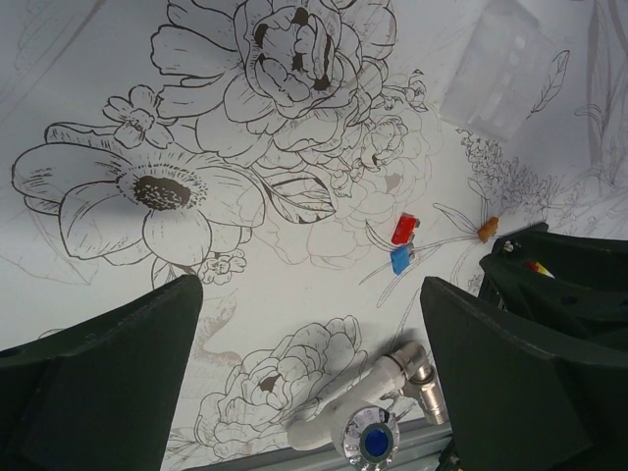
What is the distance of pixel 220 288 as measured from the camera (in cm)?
20.1

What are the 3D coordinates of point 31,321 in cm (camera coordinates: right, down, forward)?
(-11.8, 3.5, 15.9)

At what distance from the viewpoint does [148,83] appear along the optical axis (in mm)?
141

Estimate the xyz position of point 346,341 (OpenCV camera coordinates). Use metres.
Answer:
(0.024, 0.077, 0.281)

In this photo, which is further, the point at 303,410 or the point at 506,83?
the point at 303,410

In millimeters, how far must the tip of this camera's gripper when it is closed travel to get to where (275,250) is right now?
61

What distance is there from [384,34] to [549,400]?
0.17 meters

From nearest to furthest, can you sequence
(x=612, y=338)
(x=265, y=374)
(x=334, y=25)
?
(x=334, y=25), (x=612, y=338), (x=265, y=374)

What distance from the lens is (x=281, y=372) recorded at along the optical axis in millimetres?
259

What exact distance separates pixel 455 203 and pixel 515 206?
79mm

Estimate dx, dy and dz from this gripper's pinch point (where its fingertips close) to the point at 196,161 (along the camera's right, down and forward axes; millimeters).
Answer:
(-44, -50, 14)

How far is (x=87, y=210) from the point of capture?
15.1cm

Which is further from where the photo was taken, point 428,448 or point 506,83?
point 428,448

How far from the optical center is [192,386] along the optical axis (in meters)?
0.22

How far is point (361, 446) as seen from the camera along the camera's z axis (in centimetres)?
22.6

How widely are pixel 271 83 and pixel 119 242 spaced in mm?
94

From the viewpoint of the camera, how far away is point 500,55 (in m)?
0.23

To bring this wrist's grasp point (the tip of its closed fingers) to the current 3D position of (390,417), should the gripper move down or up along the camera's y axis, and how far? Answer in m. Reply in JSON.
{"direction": "down", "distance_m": 0.095}

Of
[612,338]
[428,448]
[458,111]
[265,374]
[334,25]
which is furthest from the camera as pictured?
[428,448]

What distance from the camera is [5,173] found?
5.19 inches

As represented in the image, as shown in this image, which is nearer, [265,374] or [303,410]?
[265,374]

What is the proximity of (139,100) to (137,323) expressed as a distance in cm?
8.7

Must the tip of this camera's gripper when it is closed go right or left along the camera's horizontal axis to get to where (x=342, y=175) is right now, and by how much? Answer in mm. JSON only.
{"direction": "right", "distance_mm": 22}

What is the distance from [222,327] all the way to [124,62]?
138 mm

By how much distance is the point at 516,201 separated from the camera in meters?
0.31

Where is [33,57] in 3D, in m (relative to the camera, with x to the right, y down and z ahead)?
(-0.090, -0.057, 0.122)

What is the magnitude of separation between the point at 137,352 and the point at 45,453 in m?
0.03
